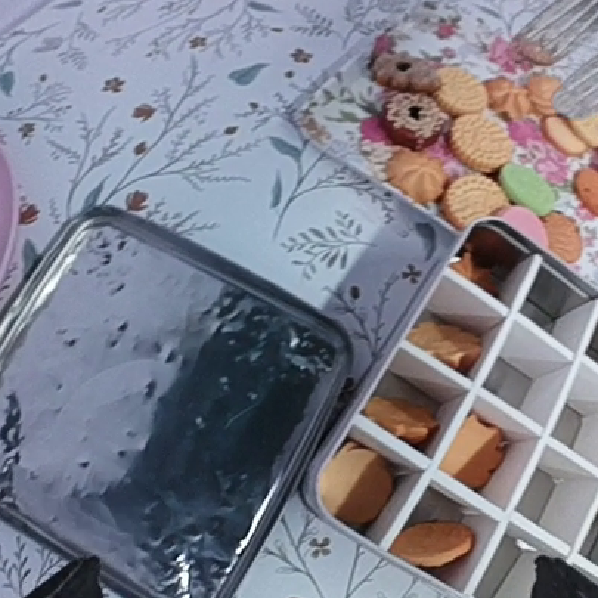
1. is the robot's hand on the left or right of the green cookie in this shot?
Left
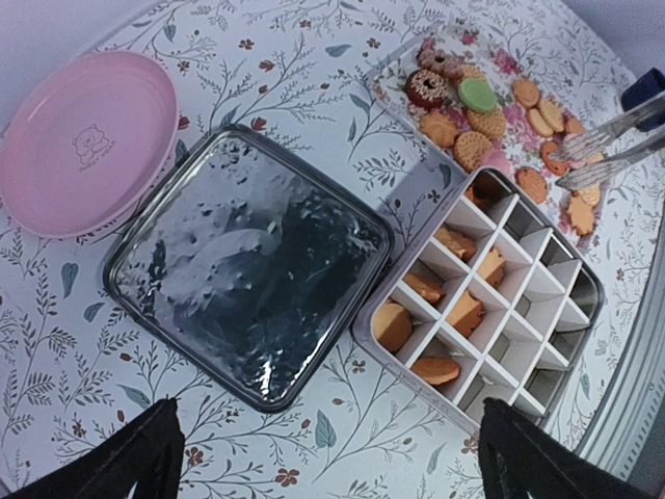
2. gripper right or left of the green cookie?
Left
